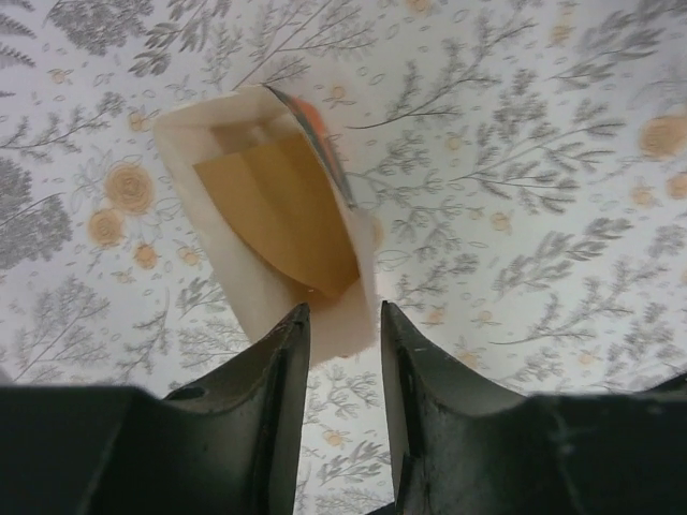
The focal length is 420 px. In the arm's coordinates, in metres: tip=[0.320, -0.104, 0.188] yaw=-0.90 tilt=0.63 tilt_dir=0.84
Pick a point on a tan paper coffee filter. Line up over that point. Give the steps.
Tan paper coffee filter: at (271, 190)
Spot straight below the gripper: (375, 228)
Gap right in the picture ≈ -0.058 m
Gap up in the picture ≈ 0.035 m
Picture right, in the arm's axes = (cos(yaw), sin(yaw)) = (cos(-0.90), sin(-0.90)) = (0.622, -0.783)
Picture up, in the arm's axes = (-sin(yaw), cos(yaw)) = (0.783, 0.622)
Move = gap right * picture right + gap up * picture up = -0.058 * (0.622, -0.783) + 0.035 * (0.783, 0.622) = (-0.009, 0.067) m
New position = tip + move = (0.320, -0.104) + (-0.009, 0.067) = (0.311, -0.037) m
Length of the move = sqrt((-0.009)^2 + 0.067^2) = 0.068 m
Already lined up (within 0.02 m)? 0.068 >= 0.02, so no
